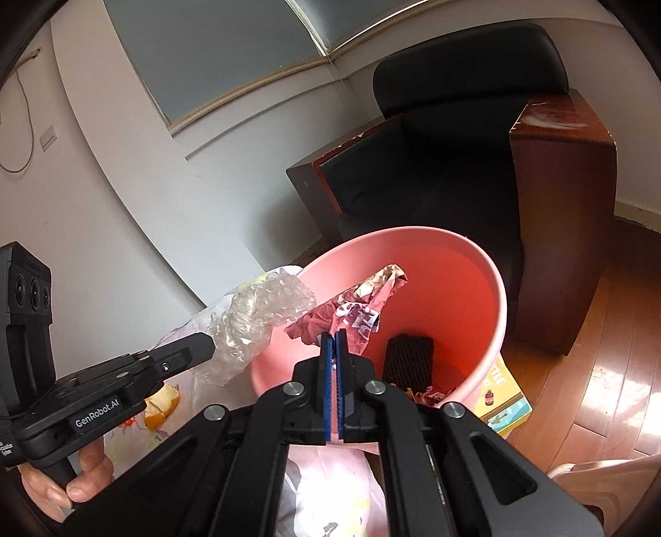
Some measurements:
Depth-wise, which is further back, the spot at pixel [233, 429] or the spot at pixel [430, 321]?
[1] the spot at pixel [233, 429]
[2] the spot at pixel [430, 321]
2
is the spot at pixel [388, 236] further away than 37 cm from cam
[1] Yes
[2] No
2
Give me the range from the camera to the spot at pixel [170, 140].
[1] 14.1 cm
[2] 23.6 cm
[3] 66.3 cm
[4] 39.6 cm
3
I need to know: is the spot at pixel [307, 238] over 290 cm from the camera?
[1] Yes
[2] No
2
What's the distance to the spot at pixel [497, 409] from the camera position?
[1] 7.4 cm
[2] 25.5 cm
[3] 3.9 cm
[4] 13.7 cm
2
Say whether the spot at pixel [344, 141] is located less than 34 cm from the camera that shot this.
[1] Yes
[2] No
2
If you measured straight from the spot at pixel [344, 141] to the spot at pixel [233, 429] with a ruler, what would you get?
[1] 182.3 cm
[2] 85.0 cm
[3] 391.0 cm
2
